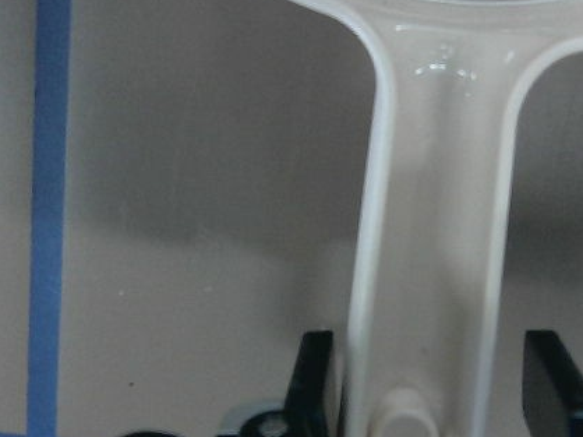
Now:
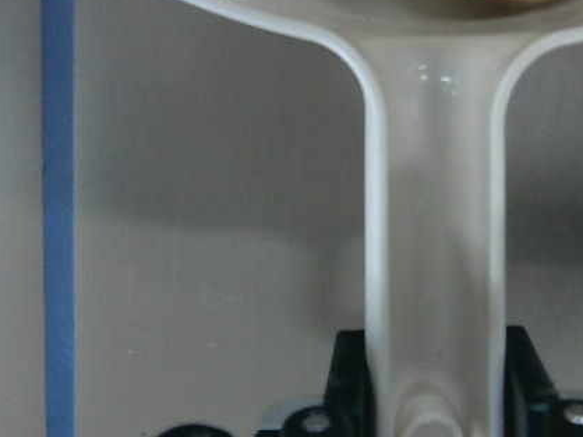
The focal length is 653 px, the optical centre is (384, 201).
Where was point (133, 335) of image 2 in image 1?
[124, 278]
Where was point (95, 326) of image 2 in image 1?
[84, 266]
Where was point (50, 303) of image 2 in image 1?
[38, 240]
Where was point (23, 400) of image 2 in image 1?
[4, 343]
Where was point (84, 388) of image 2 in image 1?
[70, 334]
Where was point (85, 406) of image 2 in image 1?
[70, 353]
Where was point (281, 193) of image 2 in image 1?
[286, 131]
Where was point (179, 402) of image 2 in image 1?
[170, 352]
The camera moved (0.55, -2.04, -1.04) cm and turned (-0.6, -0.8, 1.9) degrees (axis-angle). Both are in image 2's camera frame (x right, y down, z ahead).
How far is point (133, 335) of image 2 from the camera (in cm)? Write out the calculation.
Same point in image 1: (124, 278)
Lens distortion: small
Without the rotation = (124, 278) rotated by (0.6, 0.8, -1.9) degrees = (137, 279)
Disparity in y = 279 - 335 = -56 px
Pixels from centre = 279 - 201 = 78 px
Depth = (focal length * move down - pixels from centre * move ahead) / disparity = (653 * (-2.04) - 78 * (-1.04)) / (-56) = (-1332.12 - (-81.12)) / (-56) = -1251 / (-56) = 22.3 cm
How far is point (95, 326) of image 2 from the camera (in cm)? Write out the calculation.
Same point in image 1: (84, 266)
Lens distortion: small
Without the rotation = (84, 266) rotated by (0.6, 0.8, -1.9) degrees = (97, 268)
Disparity in y = 268 - 326 = -58 px
Pixels from centre = 268 - 201 = 67 px
Depth = (focal length * move down - pixels from centre * move ahead) / disparity = (653 * (-2.04) - 67 * (-1.04)) / (-58) = (-1332.12 - (-69.68)) / (-58) = -1262.44 / (-58) = 21.8 cm
